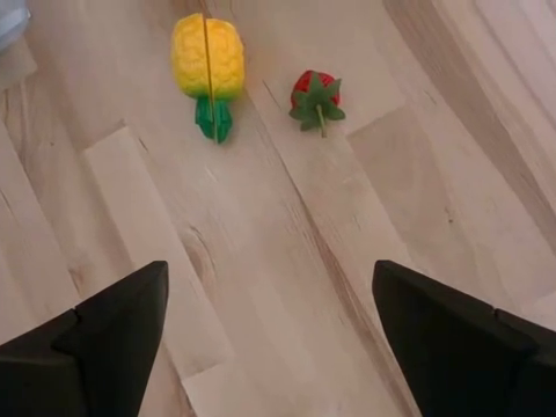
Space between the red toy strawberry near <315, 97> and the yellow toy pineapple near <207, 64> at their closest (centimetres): 3 cm
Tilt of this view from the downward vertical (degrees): 4 degrees
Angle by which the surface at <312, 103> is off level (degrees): 41 degrees
